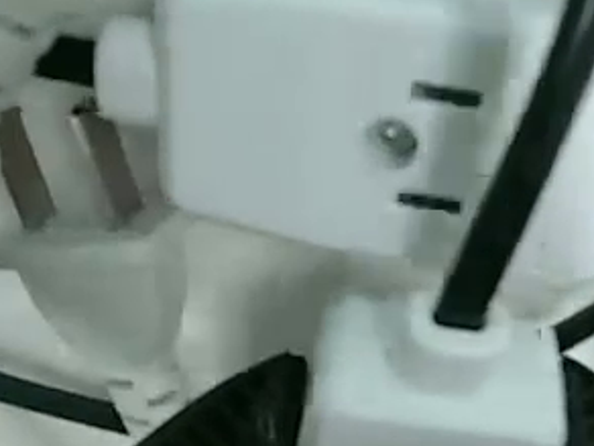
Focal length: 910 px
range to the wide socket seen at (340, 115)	9 cm
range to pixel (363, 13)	8 cm
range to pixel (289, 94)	9 cm
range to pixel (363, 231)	10 cm
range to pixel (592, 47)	8 cm
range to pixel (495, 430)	10 cm
